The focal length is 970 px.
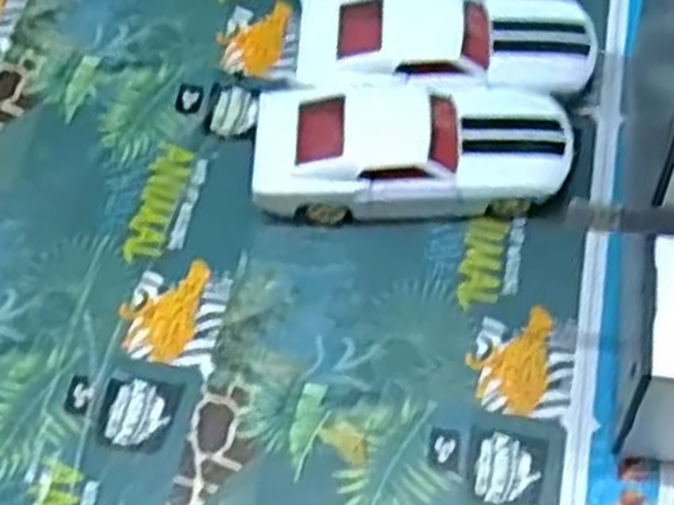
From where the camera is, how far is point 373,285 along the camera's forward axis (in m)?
0.393

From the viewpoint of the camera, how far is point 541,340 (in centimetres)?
37.4

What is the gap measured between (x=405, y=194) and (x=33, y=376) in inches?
6.38

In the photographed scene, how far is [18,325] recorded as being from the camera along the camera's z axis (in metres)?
0.402

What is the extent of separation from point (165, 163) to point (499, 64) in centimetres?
15.2

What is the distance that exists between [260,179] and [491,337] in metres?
0.112

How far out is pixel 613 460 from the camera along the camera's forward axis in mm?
346

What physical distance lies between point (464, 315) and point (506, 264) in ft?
0.096

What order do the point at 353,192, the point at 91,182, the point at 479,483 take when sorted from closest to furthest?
the point at 479,483 < the point at 353,192 < the point at 91,182

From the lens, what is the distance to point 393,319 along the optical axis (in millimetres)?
385

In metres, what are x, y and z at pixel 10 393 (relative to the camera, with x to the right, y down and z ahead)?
(-0.125, 0.054, 0.389)

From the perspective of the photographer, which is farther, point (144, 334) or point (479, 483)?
point (144, 334)

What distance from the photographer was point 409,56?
0.409 m

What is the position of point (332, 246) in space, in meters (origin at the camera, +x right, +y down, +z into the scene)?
(-0.002, -0.003, 0.404)

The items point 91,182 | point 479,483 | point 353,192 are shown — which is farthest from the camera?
point 91,182

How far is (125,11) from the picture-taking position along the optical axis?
481 millimetres

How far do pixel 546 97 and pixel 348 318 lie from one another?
128mm

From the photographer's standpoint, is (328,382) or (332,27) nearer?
(328,382)

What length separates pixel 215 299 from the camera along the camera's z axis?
15.74 inches

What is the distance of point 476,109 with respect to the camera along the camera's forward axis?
1.323 ft

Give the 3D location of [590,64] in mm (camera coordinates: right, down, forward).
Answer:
(111, -83, 415)

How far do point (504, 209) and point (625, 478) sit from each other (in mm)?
121
